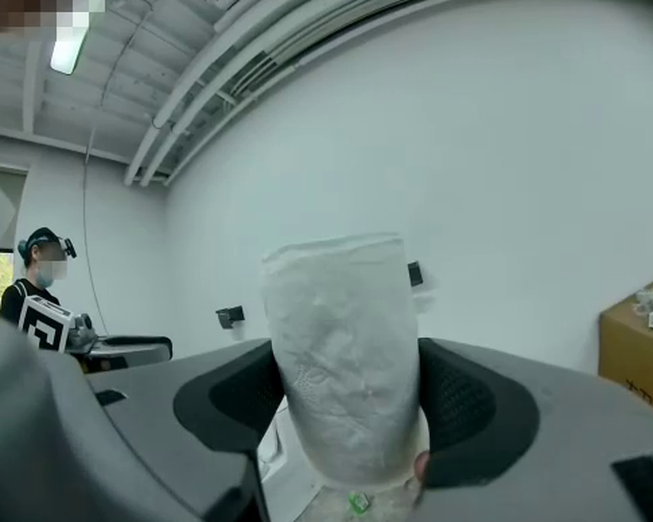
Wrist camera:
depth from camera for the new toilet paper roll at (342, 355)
83 mm
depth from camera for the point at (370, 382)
82 mm
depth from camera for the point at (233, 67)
916 mm
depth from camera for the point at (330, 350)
84 mm
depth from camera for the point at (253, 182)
1266 mm
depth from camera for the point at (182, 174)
1823 mm
